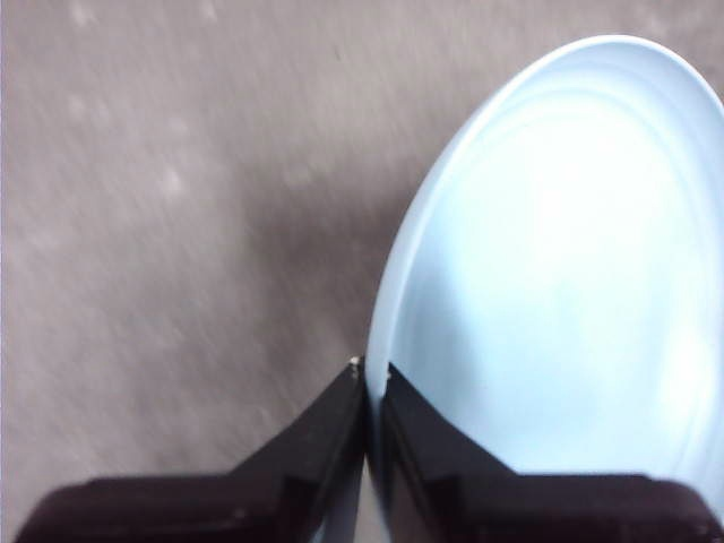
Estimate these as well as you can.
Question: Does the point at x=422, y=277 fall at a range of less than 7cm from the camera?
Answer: No

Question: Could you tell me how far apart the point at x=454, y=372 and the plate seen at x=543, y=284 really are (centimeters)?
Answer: 4.7cm

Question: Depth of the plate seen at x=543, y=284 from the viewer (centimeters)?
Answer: 17.8cm

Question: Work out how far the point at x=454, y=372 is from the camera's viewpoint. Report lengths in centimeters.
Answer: 16.1cm

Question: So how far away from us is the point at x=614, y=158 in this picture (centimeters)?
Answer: 18.8cm

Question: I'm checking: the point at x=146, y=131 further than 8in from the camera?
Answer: Yes

